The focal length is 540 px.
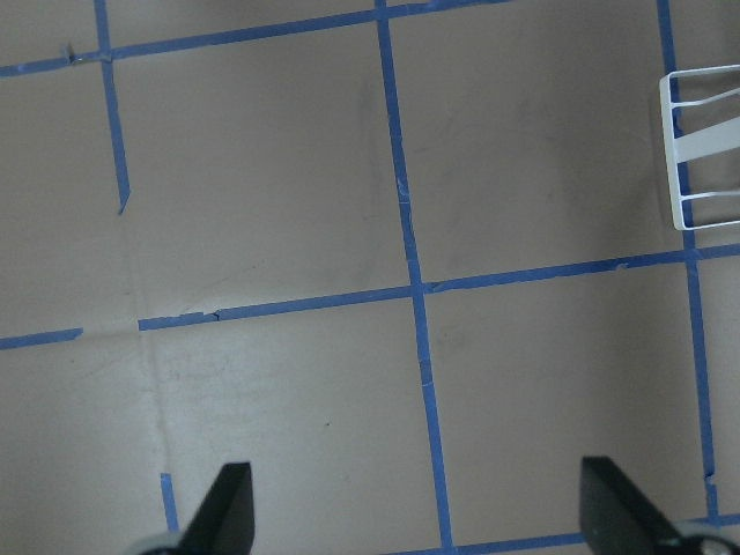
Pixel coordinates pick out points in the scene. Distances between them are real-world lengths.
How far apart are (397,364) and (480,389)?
0.08m

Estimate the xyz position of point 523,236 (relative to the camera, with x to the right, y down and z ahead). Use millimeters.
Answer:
(131, -36, 468)

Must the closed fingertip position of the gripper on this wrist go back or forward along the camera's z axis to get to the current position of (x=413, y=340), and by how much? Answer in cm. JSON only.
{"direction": "forward", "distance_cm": 31.6}

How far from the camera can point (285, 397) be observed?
48.3cm

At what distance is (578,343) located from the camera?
18.58 inches

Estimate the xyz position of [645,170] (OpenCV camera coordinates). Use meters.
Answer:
(0.235, -0.092, 0.461)

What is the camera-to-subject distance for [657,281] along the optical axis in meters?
0.47

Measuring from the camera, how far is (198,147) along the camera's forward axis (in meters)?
0.47

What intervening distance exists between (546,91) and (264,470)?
416 millimetres

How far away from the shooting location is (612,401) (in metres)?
0.47

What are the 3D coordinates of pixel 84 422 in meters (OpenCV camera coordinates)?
(-0.262, 0.132, 0.490)

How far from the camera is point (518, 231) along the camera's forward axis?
467mm

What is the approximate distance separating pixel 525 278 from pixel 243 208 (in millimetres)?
255

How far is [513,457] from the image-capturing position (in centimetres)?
48.0

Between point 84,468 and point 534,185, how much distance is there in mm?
479

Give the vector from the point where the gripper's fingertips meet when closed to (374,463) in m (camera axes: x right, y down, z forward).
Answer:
(-0.010, 0.109, 0.324)

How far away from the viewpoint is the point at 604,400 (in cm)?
47.4

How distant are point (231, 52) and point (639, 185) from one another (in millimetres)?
370

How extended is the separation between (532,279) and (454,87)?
17.9 centimetres

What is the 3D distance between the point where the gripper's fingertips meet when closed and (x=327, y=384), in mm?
327

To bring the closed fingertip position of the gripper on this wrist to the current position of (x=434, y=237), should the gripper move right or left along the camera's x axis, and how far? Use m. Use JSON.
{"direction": "right", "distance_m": 0.042}

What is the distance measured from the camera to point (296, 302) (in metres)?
0.48
